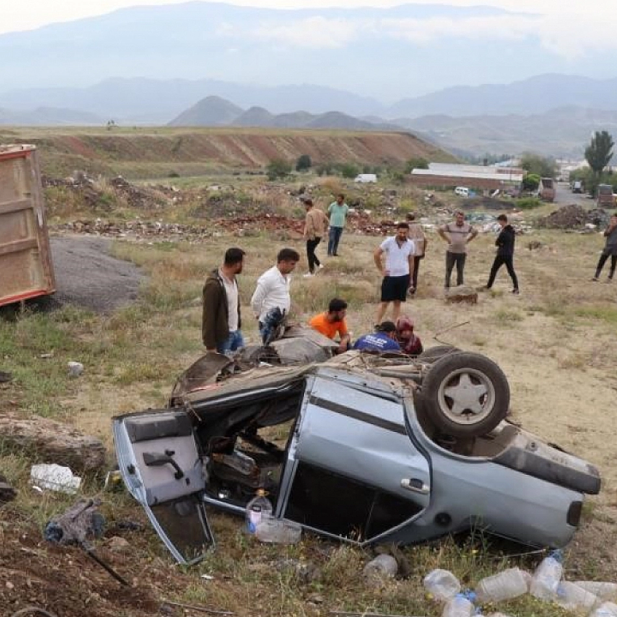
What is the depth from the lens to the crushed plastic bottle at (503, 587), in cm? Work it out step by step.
Edges: (475, 591), (531, 576)
Real size parallel to the image plane ≈ 31.3 cm
Size in the image = √((531 − 475)² + (591 − 576)²) = 58 px
Focal length ≈ 820 px
Distance from the camera = focal length × real size / size in the image = 820 × 31.3 / 58 = 442.5 cm
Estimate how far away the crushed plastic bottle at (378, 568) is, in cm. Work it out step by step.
Edges: (364, 567), (398, 567)
Real size parallel to the image plane ≈ 19.7 cm
Size in the image = 398 − 364 = 34 px
Distance from the camera = focal length × real size / size in the image = 820 × 19.7 / 34 = 475.1 cm
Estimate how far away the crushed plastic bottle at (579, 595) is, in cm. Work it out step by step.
Edges: (558, 584), (597, 604)
Real size parallel to the image plane ≈ 23.8 cm
Size in the image = √((597 − 558)² + (604 − 584)²) = 44 px
Distance from the camera = focal length × real size / size in the image = 820 × 23.8 / 44 = 443.5 cm
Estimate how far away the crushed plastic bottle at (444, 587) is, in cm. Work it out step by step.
Edges: (431, 570), (452, 598)
Real size parallel to the image plane ≈ 19.1 cm
Size in the image = √((452 − 431)² + (598 − 570)²) = 35 px
Distance from the camera = focal length × real size / size in the image = 820 × 19.1 / 35 = 447.5 cm
